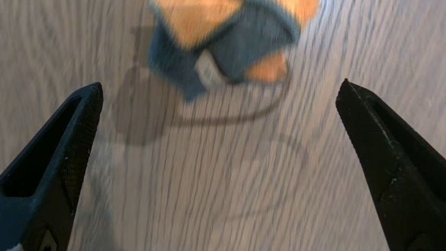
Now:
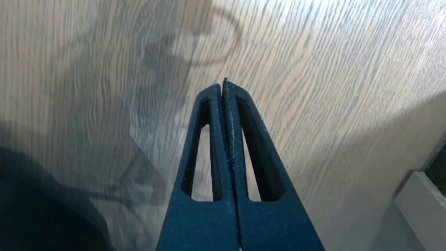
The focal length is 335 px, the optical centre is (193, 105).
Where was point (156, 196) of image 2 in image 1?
out of view
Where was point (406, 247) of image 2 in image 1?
out of view
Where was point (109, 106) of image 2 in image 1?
out of view
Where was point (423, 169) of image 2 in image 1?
out of view
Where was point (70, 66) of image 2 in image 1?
out of view
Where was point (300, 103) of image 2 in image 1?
out of view
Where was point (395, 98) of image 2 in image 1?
out of view
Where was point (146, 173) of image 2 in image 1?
out of view
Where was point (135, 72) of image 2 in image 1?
out of view
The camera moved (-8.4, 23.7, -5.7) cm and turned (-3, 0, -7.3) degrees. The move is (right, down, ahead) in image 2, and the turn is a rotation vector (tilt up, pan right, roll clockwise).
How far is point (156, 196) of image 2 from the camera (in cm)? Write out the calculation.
Match in image 1: out of view, so can't triangulate
Depth ≈ 51.8 cm
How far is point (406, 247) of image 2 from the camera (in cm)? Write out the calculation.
Match in image 1: out of view, so can't triangulate
Depth ≈ 53.7 cm
